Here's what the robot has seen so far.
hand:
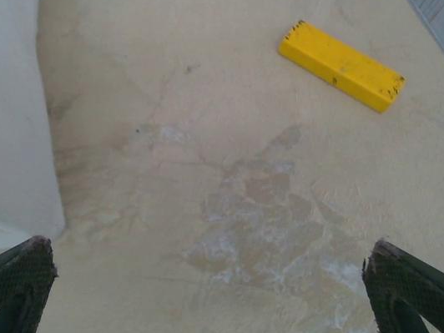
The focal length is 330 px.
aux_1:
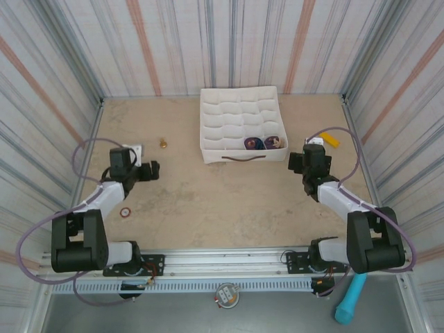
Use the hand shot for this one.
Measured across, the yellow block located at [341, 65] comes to 1.3 in.
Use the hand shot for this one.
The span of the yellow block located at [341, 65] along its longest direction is 3.6 in.
